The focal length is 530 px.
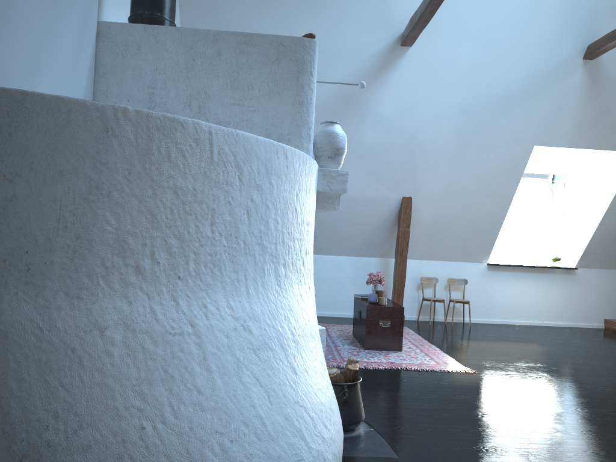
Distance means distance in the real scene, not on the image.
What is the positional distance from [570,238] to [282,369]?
26.5ft

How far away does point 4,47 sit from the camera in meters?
1.92

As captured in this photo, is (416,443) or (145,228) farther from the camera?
(416,443)

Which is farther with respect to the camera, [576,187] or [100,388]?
[576,187]

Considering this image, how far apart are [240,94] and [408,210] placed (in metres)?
5.09

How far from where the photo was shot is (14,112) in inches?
61.6

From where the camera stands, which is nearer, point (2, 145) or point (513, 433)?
point (2, 145)

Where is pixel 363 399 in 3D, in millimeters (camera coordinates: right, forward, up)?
(421, 4040, -1278)

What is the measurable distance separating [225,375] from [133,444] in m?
0.36

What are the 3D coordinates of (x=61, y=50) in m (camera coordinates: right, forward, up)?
(-1.12, 2.41, 0.82)

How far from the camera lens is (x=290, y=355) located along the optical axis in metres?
2.06

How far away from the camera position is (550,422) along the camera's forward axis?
3.73 metres

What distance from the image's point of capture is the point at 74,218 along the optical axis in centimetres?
164

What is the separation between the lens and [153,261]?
1.77 m

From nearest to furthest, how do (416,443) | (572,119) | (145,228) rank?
(145,228) < (416,443) < (572,119)

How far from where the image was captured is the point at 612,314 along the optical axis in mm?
8598

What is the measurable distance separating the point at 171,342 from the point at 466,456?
2107 millimetres

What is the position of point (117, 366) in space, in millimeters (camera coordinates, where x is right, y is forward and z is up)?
(-571, 1600, -405)

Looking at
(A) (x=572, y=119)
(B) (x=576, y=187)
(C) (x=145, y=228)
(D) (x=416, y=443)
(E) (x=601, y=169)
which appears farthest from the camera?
(B) (x=576, y=187)

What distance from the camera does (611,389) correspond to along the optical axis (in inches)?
186

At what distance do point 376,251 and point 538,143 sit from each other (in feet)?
9.03

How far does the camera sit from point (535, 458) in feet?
10.1

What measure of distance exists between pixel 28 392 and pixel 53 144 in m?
0.72
